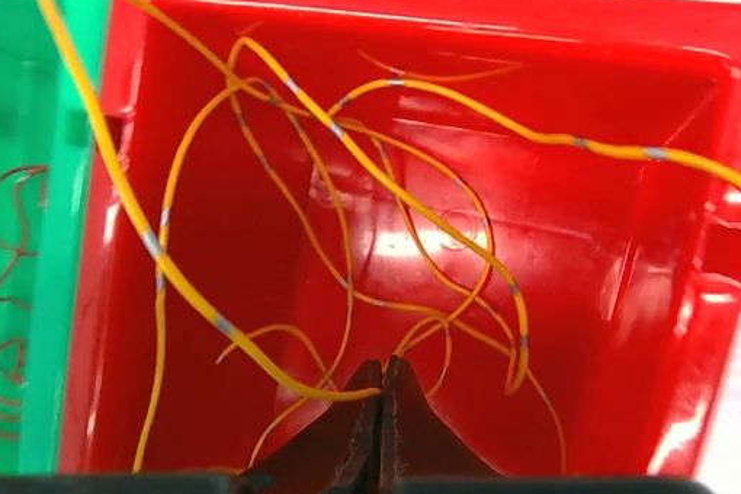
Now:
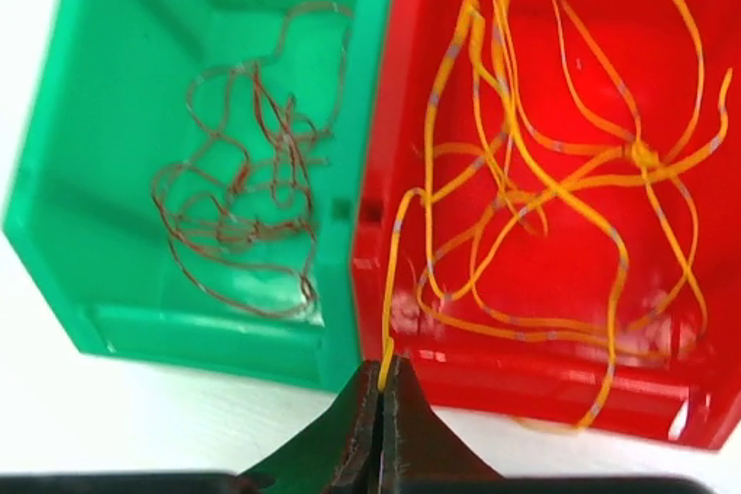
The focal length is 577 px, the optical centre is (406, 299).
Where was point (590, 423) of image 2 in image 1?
out of view
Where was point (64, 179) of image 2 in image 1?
out of view
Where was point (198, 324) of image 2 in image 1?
out of view
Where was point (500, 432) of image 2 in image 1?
out of view
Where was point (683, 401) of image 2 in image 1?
out of view
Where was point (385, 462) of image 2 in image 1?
on the gripper
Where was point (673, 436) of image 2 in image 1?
out of view
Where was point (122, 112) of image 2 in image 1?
out of view
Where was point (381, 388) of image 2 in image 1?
on the gripper
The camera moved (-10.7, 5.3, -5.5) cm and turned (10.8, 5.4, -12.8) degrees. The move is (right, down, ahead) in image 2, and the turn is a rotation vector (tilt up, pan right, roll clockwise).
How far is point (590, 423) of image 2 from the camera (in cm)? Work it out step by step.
Same point in image 1: out of view, so can't triangulate
Estimated depth ≈ 20.0 cm
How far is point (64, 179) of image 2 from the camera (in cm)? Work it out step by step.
Same point in image 1: out of view, so can't triangulate
Estimated depth ≈ 20.3 cm
